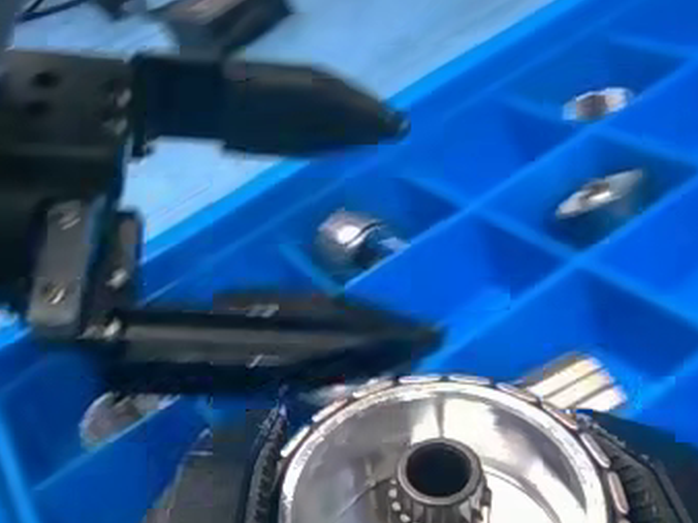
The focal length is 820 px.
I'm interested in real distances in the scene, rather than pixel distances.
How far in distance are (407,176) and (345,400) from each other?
22.3cm

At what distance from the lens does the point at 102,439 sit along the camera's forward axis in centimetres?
23.5

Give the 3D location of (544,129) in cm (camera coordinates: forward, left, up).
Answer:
(29.8, -7.0, 4.7)

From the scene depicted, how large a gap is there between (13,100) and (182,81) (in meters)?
0.045

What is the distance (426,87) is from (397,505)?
24.5cm

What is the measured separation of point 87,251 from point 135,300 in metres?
0.018

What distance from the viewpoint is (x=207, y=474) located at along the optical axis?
7.8cm

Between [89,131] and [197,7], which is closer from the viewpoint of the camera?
[89,131]

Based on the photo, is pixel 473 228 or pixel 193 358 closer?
pixel 193 358

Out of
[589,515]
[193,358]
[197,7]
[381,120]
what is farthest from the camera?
[197,7]

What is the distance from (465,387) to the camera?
8.8 cm

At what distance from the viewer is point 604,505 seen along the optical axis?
0.075 meters

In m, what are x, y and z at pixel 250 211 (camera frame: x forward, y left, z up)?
(0.283, 0.034, 0.017)

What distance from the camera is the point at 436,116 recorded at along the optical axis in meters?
0.305

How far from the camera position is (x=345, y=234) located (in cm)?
27.7

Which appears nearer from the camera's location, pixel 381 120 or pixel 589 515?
pixel 589 515

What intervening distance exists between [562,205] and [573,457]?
201 mm

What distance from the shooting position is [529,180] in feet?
0.900

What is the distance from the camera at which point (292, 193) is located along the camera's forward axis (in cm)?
28.7

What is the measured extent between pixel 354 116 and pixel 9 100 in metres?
0.085

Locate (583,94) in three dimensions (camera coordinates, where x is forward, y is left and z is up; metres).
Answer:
(0.328, -0.092, 0.065)

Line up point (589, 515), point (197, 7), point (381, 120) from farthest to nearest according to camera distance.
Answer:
1. point (197, 7)
2. point (381, 120)
3. point (589, 515)

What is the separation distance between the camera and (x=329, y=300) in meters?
0.189
